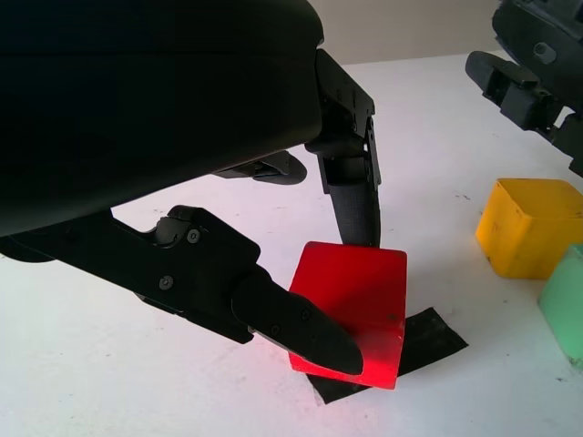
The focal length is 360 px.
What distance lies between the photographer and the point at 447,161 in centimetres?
28.3

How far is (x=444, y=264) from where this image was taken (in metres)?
0.210

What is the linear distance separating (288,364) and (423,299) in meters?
0.080

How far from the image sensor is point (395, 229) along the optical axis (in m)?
0.230

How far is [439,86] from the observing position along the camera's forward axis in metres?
0.375

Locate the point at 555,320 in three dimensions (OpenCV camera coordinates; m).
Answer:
(0.130, 0.051, 0.174)

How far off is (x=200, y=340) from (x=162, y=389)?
0.027 metres

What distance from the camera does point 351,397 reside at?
0.521 feet

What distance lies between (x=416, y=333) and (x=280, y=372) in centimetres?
7.0

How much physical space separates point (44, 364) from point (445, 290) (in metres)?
0.207

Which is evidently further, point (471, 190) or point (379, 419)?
point (471, 190)

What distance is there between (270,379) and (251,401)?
0.48 inches

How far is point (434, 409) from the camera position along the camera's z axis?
0.506ft

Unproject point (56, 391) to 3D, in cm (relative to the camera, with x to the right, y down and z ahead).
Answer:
(-10.6, 7.9, 16.0)

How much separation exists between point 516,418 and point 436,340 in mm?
42

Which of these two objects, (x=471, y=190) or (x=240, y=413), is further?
(x=471, y=190)

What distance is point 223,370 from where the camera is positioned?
167 mm

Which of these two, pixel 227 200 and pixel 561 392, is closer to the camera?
pixel 561 392

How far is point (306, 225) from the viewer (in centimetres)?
23.1

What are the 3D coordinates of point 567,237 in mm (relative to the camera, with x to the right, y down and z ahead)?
(137, 11, 175)

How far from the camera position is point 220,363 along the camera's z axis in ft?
0.554
